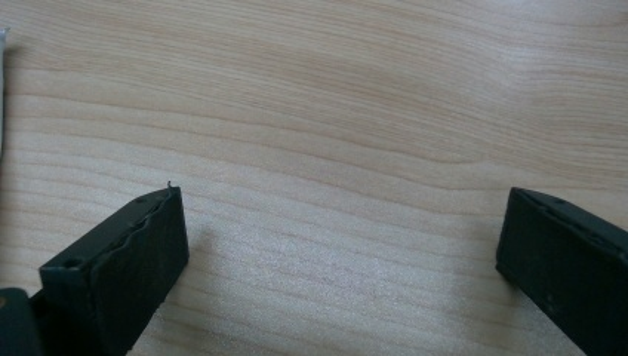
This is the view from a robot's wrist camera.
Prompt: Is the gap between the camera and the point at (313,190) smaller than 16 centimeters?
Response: yes

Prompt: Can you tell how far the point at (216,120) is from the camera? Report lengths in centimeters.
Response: 11.9 centimeters

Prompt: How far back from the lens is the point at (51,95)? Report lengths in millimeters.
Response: 125 millimeters

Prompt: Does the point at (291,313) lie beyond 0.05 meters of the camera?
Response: yes

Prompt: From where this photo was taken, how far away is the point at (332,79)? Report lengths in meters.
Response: 0.129 meters

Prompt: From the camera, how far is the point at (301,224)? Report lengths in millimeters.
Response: 101 millimeters

